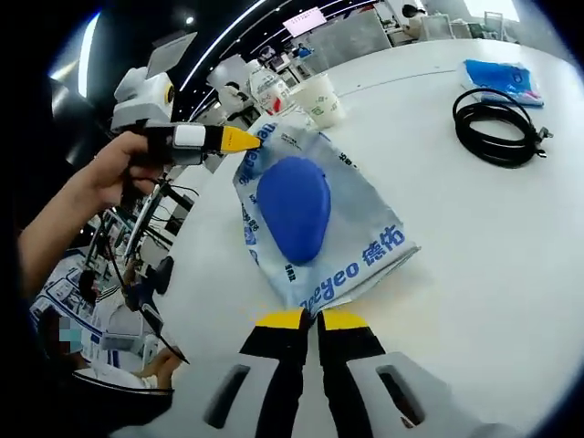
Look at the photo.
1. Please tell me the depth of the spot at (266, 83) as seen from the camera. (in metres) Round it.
0.27 metres
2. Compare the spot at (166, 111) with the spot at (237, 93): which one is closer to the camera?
the spot at (166, 111)
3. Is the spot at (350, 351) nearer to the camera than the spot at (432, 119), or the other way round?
the spot at (350, 351)
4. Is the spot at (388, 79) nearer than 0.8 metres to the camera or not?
yep
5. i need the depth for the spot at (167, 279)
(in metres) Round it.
0.34 metres
